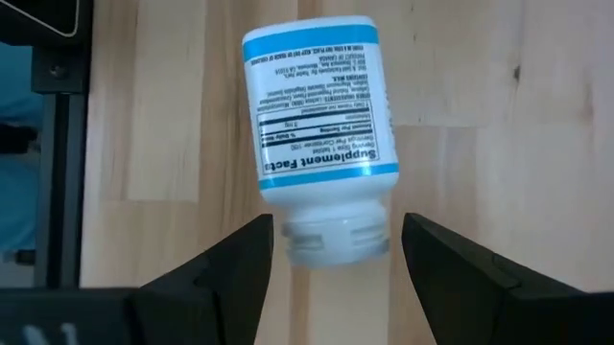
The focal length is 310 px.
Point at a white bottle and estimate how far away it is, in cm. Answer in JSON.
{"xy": [327, 162], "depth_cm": 9.7}
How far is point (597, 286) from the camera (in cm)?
13.2
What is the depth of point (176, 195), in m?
0.140
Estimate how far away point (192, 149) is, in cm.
14.0
